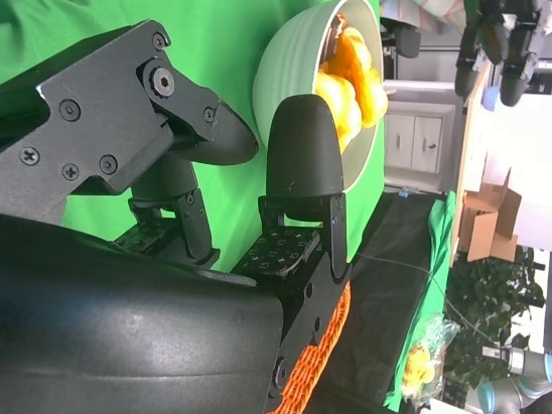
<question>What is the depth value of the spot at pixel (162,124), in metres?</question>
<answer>It's roughly 0.115 m from the lens.</answer>
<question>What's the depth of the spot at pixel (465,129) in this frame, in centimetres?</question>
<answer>Looks like 198.5 cm.</answer>
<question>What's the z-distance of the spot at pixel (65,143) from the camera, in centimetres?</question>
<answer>The camera is 8.7 cm from the spot at pixel (65,143).</answer>
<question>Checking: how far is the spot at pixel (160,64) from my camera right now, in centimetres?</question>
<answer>About 10.8 cm.</answer>
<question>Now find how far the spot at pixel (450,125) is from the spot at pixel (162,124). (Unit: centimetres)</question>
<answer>Around 240.3 cm.</answer>
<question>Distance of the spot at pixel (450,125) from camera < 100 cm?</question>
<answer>no</answer>
